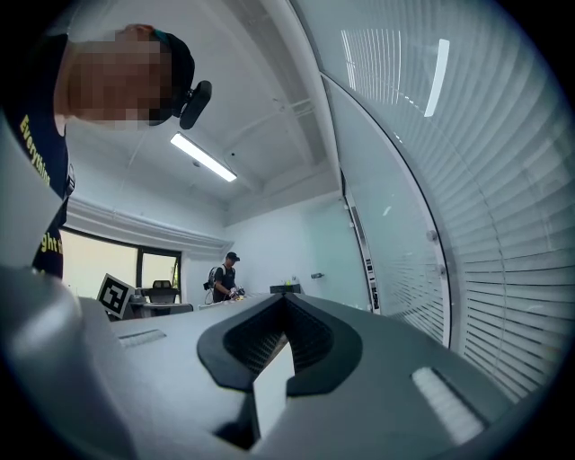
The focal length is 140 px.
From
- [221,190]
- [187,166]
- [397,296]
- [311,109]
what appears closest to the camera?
[397,296]

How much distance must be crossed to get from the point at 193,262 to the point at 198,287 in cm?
58.5

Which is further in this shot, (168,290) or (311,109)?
(168,290)

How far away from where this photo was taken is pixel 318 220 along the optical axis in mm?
2560

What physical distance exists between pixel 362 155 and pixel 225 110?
2.239 m

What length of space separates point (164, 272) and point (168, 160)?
92.65 inches

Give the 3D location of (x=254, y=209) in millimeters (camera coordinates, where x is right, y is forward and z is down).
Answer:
(-803, 3364, -423)

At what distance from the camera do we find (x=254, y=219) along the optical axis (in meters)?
3.271

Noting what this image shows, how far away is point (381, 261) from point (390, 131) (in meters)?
0.891

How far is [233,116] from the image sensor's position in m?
1.788

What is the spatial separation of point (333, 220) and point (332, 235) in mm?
288

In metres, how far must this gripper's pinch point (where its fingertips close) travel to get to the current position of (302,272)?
2.501

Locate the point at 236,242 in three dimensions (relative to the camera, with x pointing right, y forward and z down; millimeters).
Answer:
(-1276, 3350, 404)

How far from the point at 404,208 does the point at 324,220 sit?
2.101 m

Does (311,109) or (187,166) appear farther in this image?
(187,166)

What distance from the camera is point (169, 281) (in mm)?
2028

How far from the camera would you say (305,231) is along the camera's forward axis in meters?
2.626

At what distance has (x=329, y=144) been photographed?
1908 mm

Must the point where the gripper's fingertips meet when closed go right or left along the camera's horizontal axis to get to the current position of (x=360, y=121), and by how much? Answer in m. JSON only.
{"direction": "right", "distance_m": 0.380}

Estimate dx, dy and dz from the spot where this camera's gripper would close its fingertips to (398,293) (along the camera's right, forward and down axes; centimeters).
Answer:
(64.4, 48.6, 32.8)

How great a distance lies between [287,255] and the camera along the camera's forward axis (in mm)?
2664

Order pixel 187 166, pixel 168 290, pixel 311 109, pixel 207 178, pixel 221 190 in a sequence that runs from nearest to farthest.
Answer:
pixel 311 109, pixel 168 290, pixel 187 166, pixel 207 178, pixel 221 190

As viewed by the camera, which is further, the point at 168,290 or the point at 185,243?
the point at 185,243

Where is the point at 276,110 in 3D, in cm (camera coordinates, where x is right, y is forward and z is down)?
(-16.9, 185.5, -195.3)

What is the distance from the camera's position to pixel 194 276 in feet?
8.598

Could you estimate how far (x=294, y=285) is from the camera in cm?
220.0

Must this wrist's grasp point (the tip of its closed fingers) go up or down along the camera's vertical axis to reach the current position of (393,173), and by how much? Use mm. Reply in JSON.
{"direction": "up", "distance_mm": 260}
